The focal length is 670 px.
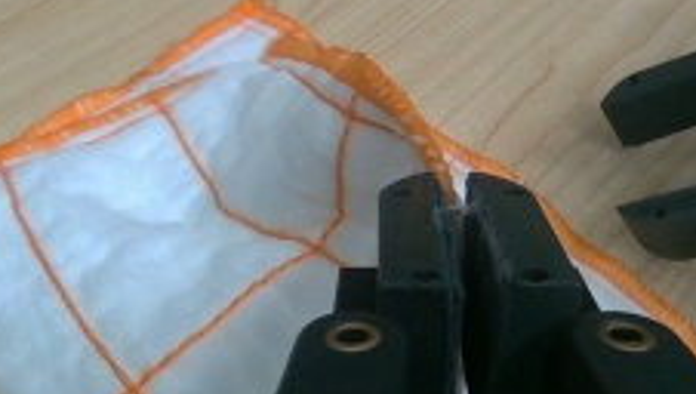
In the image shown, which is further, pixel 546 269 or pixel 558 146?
pixel 558 146

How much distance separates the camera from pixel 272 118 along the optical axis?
0.204 m

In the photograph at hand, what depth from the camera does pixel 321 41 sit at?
9.08 inches

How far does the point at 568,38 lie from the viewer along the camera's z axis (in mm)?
249

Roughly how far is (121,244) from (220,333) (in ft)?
0.119

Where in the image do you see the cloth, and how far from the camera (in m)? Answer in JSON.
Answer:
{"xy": [152, 226], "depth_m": 0.185}

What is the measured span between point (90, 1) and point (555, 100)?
0.166 metres

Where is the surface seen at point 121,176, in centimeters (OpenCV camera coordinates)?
(-6.3, -0.6, 19.2)

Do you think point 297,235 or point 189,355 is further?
point 297,235

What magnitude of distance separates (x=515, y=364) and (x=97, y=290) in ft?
0.405

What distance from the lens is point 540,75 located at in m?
0.236

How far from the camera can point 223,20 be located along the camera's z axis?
236 mm

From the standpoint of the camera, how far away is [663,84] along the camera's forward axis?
191mm

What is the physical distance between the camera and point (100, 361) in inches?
6.31

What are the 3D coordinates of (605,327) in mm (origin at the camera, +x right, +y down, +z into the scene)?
(28, 14, 71)

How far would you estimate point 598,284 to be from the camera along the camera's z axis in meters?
0.184

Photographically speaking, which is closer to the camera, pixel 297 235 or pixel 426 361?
pixel 426 361

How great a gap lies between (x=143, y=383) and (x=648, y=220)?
0.134m
